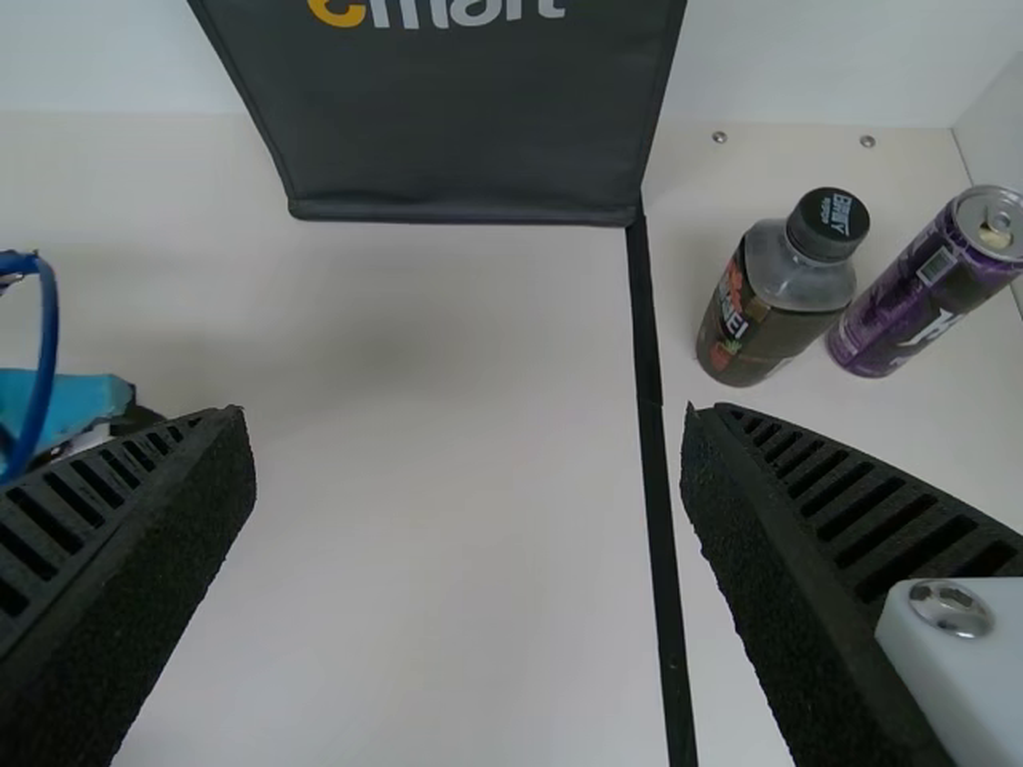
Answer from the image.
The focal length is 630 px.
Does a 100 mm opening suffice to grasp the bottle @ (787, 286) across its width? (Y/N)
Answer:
Y
